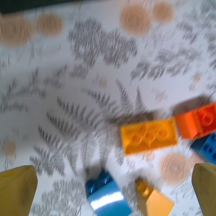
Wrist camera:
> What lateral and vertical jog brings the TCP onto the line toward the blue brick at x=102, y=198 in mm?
left by 10; down by 78
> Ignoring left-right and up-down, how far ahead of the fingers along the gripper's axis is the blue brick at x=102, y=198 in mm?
43
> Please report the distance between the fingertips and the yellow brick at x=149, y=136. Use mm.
109
